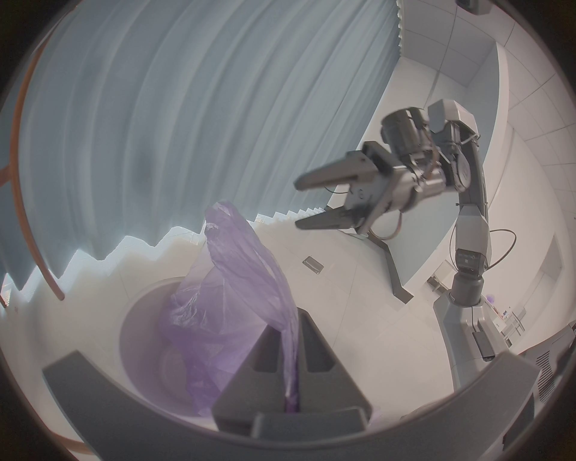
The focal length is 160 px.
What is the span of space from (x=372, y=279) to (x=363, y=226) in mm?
1073

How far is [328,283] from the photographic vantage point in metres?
0.801

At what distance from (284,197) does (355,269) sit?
2.427 feet

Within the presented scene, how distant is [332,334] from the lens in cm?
52.3

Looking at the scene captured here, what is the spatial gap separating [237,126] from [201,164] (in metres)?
0.216

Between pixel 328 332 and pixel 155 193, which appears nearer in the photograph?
pixel 155 193

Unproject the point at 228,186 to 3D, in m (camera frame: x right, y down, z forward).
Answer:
(-0.272, -0.203, 0.671)

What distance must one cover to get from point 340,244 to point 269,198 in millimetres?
742

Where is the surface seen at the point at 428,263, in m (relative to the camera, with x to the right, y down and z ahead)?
(0.984, 0.232, 0.841)

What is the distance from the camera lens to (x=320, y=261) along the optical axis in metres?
0.952

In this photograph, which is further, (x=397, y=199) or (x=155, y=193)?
(x=155, y=193)

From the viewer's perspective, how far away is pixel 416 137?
139 mm

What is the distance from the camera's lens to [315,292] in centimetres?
69.4

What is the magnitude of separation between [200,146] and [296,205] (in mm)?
930

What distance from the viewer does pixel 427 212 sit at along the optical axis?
1194mm

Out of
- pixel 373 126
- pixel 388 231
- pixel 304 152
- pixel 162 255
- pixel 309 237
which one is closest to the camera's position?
pixel 162 255

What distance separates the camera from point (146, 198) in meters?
0.378

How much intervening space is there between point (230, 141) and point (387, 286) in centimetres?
136.9

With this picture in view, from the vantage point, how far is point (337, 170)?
128 millimetres

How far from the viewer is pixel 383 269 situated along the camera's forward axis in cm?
127.7

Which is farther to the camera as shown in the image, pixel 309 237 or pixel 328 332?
pixel 309 237

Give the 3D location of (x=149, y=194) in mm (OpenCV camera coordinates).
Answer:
(-426, -112, 373)

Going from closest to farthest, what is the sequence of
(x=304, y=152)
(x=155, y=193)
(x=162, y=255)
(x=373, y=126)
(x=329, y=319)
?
(x=155, y=193)
(x=162, y=255)
(x=329, y=319)
(x=304, y=152)
(x=373, y=126)
